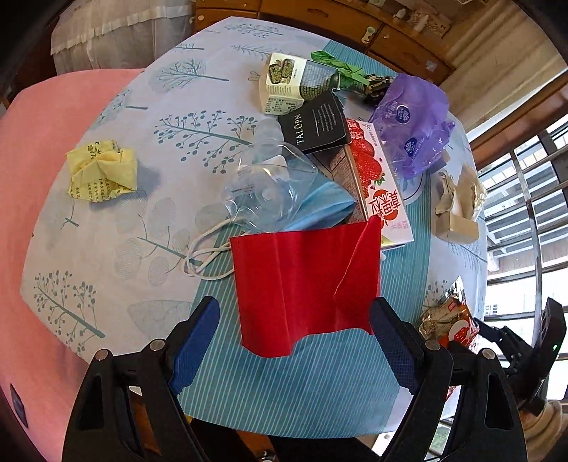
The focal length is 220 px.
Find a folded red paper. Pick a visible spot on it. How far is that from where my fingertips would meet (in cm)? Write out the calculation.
Where the fingertips would meet: pixel (292, 300), depth ≈ 13.1 cm
Folded red paper: pixel (305, 280), depth ≈ 16.6 cm
Ahead = object depth − fingertip depth = 16.6 − 13.1 = 3.5 cm
Right of the fingertips ≈ 1.0 cm
Down from the fingertips ≈ -0.6 cm
Straight-line distance = √(ahead² + right² + down²) = √(3.5² + 1.0² + (-0.6)²) = 3.7 cm
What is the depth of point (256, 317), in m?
0.146
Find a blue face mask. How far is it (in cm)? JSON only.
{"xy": [322, 209], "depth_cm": 16.5}
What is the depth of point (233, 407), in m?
0.145
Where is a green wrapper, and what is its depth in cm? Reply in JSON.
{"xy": [338, 65], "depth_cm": 22.5}
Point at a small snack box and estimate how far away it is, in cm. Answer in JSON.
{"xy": [284, 85], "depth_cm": 21.3}
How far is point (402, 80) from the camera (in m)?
0.202
